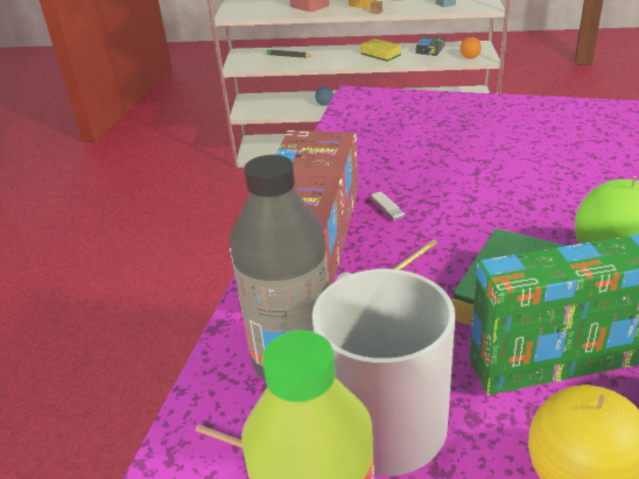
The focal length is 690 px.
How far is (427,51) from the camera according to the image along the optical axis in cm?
202.7

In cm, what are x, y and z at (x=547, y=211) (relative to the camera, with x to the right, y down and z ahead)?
(22.3, -2.8, 65.9)

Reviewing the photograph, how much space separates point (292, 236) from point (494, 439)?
0.188m

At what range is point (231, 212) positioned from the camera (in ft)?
6.416

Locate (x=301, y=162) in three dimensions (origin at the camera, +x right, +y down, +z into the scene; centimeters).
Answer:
(-1.6, -7.0, 63.2)

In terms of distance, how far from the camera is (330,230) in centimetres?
56.0

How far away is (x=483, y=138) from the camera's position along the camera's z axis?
31.27 inches

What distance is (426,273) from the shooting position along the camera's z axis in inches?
23.30

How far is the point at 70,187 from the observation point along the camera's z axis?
6.995ft

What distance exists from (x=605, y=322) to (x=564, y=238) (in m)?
0.182

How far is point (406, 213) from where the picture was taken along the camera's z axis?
67.2 centimetres

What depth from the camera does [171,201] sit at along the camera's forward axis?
6.654ft

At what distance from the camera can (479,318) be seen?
463 millimetres

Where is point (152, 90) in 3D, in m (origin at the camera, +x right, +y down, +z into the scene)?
(-0.637, -0.571, 2.721)
